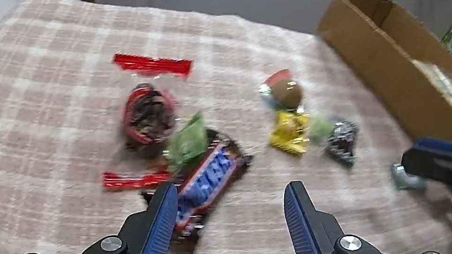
### Which side, right or left, should the arm veer to avoid clipping the red-wrapped snack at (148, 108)?
1: left 2: right
2: right

### After a pan to centre the red-wrapped snack that stops halfway, on which side of centre does the red-wrapped snack remain, right or left?
1: right 2: left
2: left

